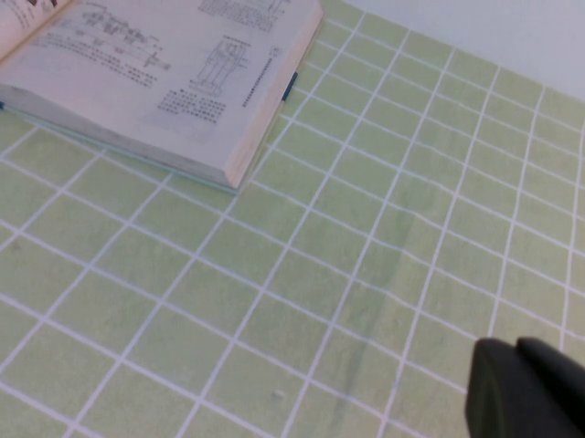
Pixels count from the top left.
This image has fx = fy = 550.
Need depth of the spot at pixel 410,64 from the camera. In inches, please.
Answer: 21.5 inches.
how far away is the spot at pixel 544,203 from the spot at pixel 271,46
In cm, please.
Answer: 26.7 centimetres.
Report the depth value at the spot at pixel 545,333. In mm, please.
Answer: 390 millimetres.
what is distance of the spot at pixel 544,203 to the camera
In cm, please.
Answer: 46.9 centimetres.
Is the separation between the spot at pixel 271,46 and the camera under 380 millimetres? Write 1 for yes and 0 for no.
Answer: 0
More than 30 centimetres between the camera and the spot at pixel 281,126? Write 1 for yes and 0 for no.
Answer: 1
